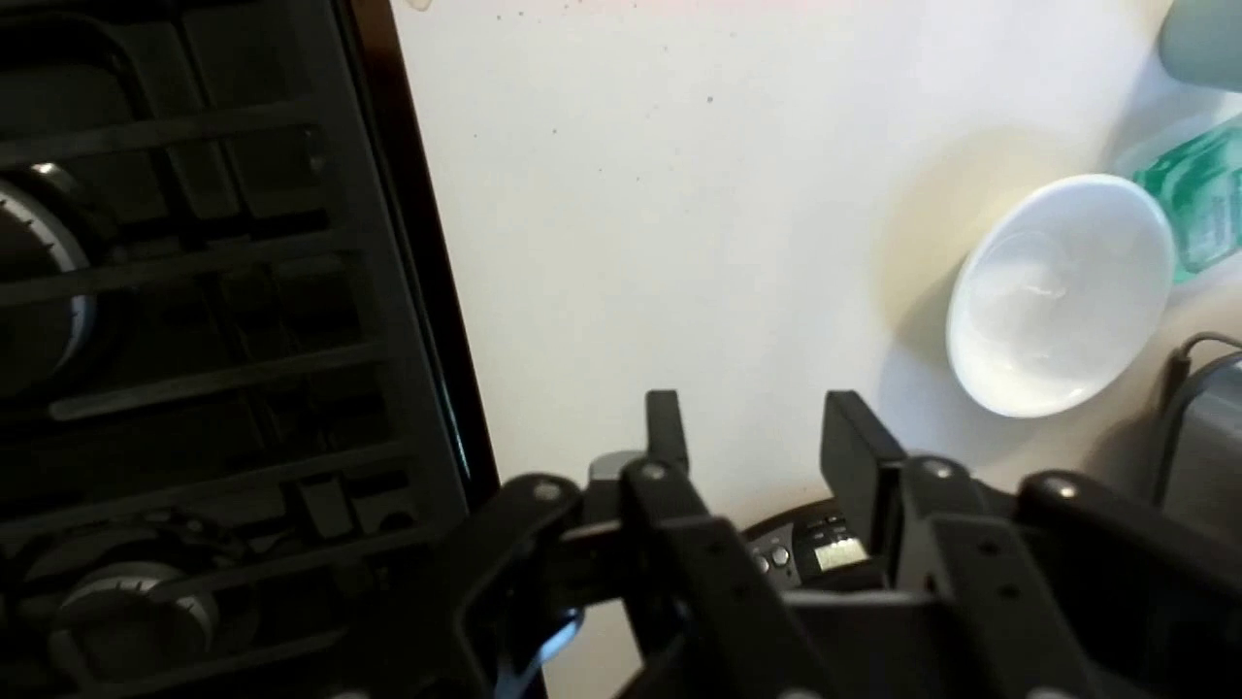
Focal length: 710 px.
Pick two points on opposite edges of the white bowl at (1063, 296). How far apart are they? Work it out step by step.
True size: about 13.5 cm
Opposite edges: (971, 399), (1150, 194)
Size in pixels = sqrt((1150 - 971)^2 + (399 - 194)^2) = 272 px
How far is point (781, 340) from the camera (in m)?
0.394
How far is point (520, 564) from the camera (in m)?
0.102
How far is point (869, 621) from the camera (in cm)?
9.2
